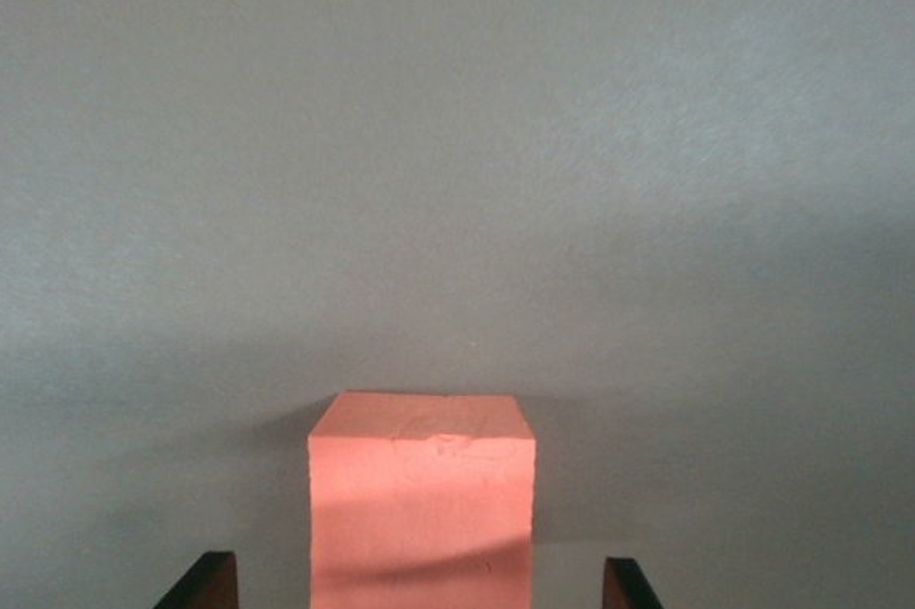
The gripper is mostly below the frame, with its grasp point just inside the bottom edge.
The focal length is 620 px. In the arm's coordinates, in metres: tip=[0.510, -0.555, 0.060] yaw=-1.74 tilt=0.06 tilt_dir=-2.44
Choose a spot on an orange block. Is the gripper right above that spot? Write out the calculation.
Orange block: at (420, 479)
Spot straight below the gripper: (421, 575)
Error right in the picture ≈ 0.000 m
Error up in the picture ≈ 0.027 m
Picture right, in the arm's axes = (cos(yaw), sin(yaw)) = (cos(-1.74), sin(-1.74)) = (-0.168, -0.986)
Picture up, in the arm's axes = (-sin(yaw), cos(yaw)) = (0.986, -0.168)
Move = error right × picture right + error up × picture up = 0.000 × (-0.168, -0.986) + 0.027 × (0.986, -0.168) = (0.027, -0.005) m
Goal = tip + move = (0.510, -0.555) + (0.027, -0.005) = (0.537, -0.560) m
Distance to move = √(0.027² + (-0.005)²) = 0.027 m
Lined up (within 0.02 m)? 0.027 ≥ 0.02, so no
